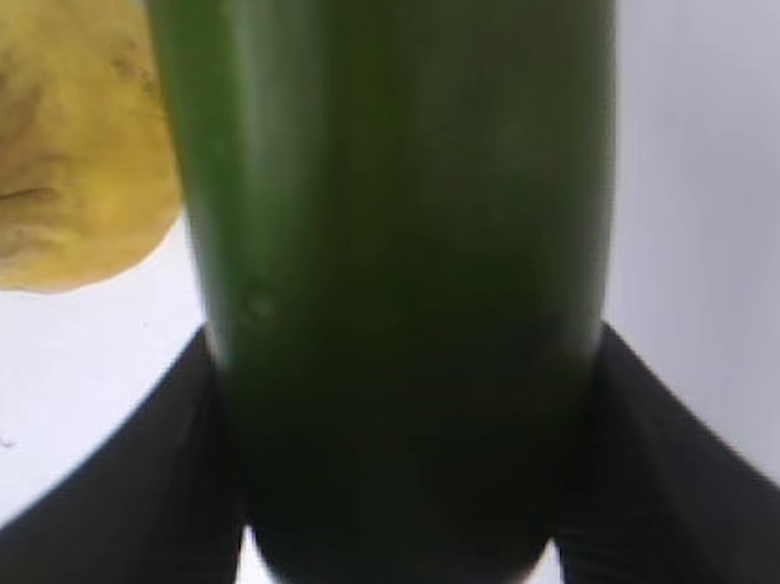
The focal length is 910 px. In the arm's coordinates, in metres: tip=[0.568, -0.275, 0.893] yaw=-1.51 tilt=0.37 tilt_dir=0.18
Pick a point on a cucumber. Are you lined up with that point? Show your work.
Cucumber: at (374, 142)
Spot straight below the gripper: (404, 374)
Error right in the picture ≈ -0.002 m
Error up in the picture ≈ 0.031 m
Picture right, in the arm's axes = (cos(yaw), sin(yaw)) = (cos(-1.51), sin(-1.51)) = (0.061, -0.998)
Picture up, in the arm's axes = (-sin(yaw), cos(yaw)) = (0.998, 0.061)
Move = error right · picture right + error up · picture up = -0.002 · (0.061, -0.998) + 0.031 · (0.998, 0.061) = (0.031, 0.004) m
Target = tip + move = (0.568, -0.275) + (0.031, 0.004) = (0.599, -0.271) m
Length of the move = √(0.031² + 0.004²) = 0.031 m
Lined up (within 0.02 m)? 0.031 ≥ 0.02, so no
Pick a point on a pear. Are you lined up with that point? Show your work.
Pear: at (0, 125)
Spot straight below the gripper: (404, 374)
Error right in the picture ≈ -0.068 m
Error up in the picture ≈ 0.033 m
Picture right, in the arm's axes = (cos(yaw), sin(yaw)) = (cos(-1.51), sin(-1.51)) = (0.061, -0.998)
Picture up, in the arm's axes = (-sin(yaw), cos(yaw)) = (0.998, 0.061)
Move = error right · picture right + error up · picture up = -0.068 · (0.061, -0.998) + 0.033 · (0.998, 0.061) = (0.029, 0.070) m
Target = tip + move = (0.568, -0.275) + (0.029, 0.070) = (0.597, -0.205) m
Length of the move = √(0.029² + 0.070²) = 0.076 m
Lined up (within 0.02 m)? 0.076 ≥ 0.02, so no
